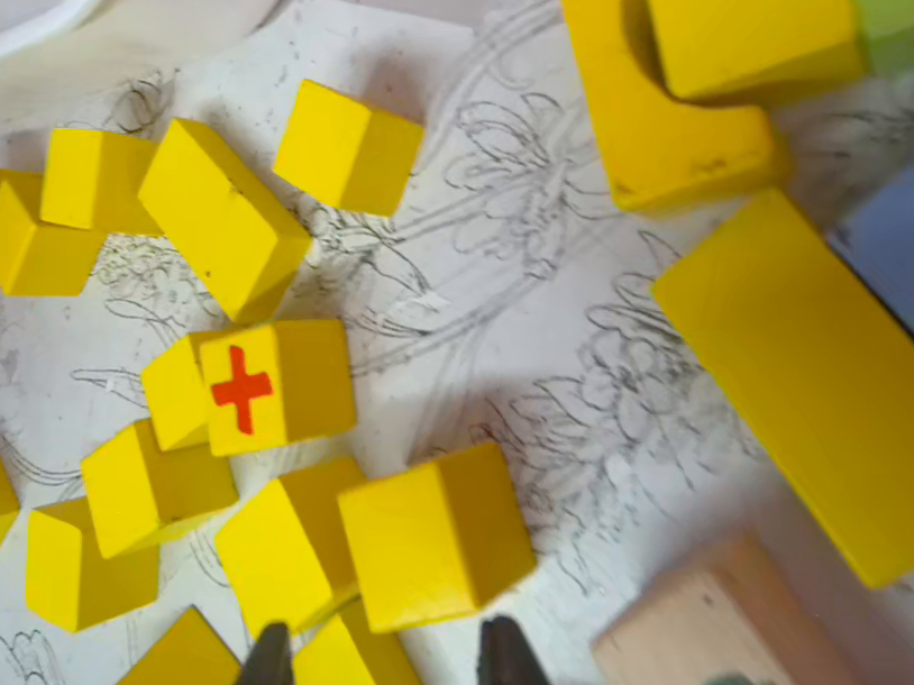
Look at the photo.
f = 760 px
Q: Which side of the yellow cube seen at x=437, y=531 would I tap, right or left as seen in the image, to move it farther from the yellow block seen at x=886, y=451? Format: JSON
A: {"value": "right"}
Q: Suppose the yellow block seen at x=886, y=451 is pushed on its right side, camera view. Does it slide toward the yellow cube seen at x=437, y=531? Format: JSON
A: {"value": "yes"}
